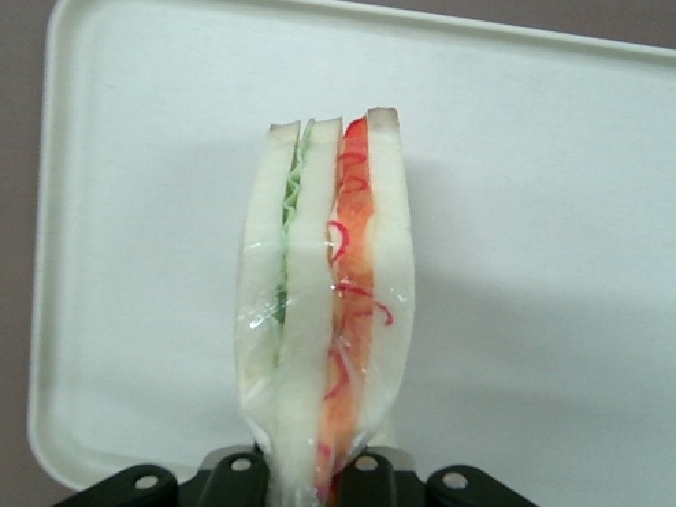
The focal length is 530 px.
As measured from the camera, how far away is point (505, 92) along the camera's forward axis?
0.813ft

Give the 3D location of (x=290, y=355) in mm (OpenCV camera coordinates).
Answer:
(-11, 24, 124)

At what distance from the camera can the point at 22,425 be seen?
30.2cm

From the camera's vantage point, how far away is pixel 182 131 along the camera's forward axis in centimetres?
26.6

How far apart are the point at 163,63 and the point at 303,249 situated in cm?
17.7

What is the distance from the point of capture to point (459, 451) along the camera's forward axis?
0.909 ft

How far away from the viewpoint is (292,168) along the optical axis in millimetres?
150

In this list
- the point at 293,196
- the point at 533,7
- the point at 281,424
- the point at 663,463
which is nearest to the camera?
the point at 281,424

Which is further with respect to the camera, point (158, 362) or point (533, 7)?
point (158, 362)

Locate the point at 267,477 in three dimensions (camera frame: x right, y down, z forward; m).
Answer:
(-0.015, 0.049, 0.116)

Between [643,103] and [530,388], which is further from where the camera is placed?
[530,388]

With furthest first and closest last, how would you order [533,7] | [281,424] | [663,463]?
[663,463]
[533,7]
[281,424]

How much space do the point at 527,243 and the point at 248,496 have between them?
7.66 inches

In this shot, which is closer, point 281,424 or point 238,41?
point 281,424

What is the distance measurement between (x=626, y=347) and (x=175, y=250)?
234 mm

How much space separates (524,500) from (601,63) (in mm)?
214

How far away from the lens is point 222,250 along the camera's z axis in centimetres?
27.4

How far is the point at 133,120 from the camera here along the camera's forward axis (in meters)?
0.27

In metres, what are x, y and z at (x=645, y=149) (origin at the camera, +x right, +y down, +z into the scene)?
(0.146, -0.050, 0.246)

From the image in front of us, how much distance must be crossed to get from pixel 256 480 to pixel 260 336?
3.2cm

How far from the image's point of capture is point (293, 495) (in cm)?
11.5

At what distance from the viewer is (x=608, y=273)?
10.07 inches
